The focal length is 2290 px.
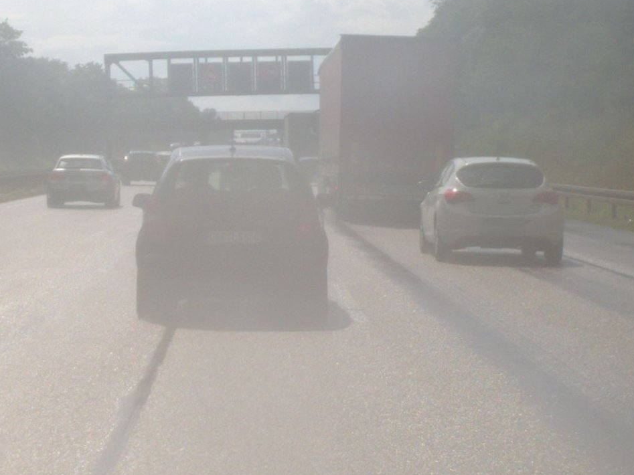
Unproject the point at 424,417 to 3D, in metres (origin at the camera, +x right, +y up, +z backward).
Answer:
(0.62, -1.03, -13.26)

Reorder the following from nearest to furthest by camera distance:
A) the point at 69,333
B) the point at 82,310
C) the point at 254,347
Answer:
1. the point at 254,347
2. the point at 69,333
3. the point at 82,310

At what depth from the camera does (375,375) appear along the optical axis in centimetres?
1539

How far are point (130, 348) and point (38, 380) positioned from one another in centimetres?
266

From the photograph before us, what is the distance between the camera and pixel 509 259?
32.2 metres

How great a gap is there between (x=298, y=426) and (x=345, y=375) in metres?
2.93

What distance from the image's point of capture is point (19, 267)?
2926 centimetres

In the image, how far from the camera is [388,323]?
2047 cm

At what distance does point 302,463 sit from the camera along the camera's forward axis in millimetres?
11316

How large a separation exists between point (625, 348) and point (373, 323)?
9.50 ft

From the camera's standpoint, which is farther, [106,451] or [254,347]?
[254,347]

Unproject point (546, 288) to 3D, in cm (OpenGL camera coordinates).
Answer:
(257, -57, -2576)

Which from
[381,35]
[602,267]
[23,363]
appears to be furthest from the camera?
[381,35]

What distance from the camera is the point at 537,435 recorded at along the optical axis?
1244 centimetres

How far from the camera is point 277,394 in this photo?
1450cm

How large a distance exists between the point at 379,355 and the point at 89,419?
476cm

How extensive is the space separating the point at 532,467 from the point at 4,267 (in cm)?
1882

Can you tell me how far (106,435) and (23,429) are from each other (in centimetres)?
51

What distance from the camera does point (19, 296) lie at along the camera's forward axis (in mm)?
23791

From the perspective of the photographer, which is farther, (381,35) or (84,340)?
(381,35)

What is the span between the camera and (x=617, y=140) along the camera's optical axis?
263 ft

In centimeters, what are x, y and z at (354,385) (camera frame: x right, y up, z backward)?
(25, -97, -1506)

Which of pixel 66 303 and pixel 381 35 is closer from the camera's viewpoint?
pixel 66 303
